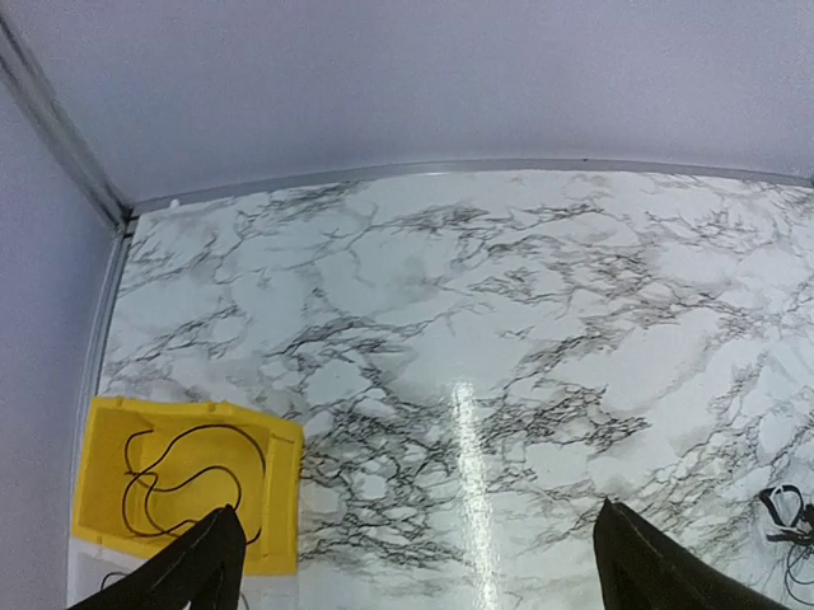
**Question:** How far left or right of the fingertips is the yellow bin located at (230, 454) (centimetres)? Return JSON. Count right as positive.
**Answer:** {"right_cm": -16.1}

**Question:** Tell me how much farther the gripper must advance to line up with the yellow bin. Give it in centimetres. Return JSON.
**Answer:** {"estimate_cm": 19.1}

